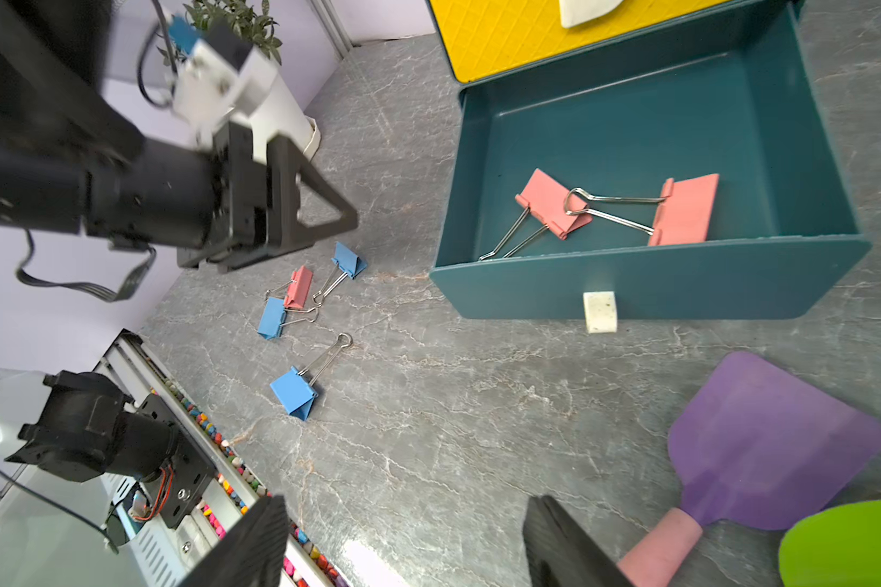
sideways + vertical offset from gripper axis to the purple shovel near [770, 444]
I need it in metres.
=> 0.214m right, 0.070m down
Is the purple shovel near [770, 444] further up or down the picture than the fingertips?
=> up
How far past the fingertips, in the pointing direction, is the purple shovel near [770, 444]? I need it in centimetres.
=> 9.6cm
